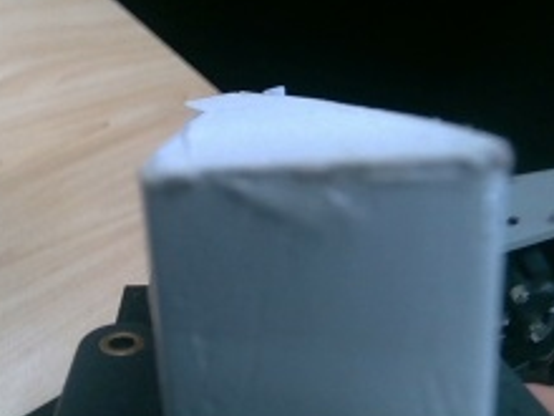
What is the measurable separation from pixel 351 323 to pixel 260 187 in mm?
16

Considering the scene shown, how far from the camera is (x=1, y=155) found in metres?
0.298

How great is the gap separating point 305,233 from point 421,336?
1.5 cm

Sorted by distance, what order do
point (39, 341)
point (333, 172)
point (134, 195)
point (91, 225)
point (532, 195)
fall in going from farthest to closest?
1. point (134, 195)
2. point (91, 225)
3. point (532, 195)
4. point (39, 341)
5. point (333, 172)

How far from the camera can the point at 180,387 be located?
0.181ft

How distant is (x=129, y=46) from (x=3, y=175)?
8.20 inches

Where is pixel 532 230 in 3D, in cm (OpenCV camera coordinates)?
(10.6, 1.0, 24.8)

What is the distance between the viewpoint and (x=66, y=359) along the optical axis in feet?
0.783

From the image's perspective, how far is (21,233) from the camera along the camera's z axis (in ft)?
0.890

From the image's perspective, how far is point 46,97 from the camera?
13.96 inches

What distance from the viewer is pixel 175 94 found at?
446 millimetres

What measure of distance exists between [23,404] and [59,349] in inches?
1.24

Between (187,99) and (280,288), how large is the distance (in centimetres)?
41.5

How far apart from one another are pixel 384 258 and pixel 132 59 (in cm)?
43.4

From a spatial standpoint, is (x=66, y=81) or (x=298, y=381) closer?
(x=298, y=381)

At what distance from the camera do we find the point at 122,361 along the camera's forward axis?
79mm

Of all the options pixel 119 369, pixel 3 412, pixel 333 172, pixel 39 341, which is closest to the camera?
pixel 333 172

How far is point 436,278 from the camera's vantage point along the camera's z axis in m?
0.053

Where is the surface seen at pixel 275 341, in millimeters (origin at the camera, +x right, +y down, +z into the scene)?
(0, 13, 54)

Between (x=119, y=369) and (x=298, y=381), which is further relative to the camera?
(x=119, y=369)

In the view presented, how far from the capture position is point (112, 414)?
6.8 centimetres

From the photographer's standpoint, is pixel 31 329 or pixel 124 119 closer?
pixel 31 329

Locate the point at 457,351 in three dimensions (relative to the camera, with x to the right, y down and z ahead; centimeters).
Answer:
(1.7, 1.4, 5.4)
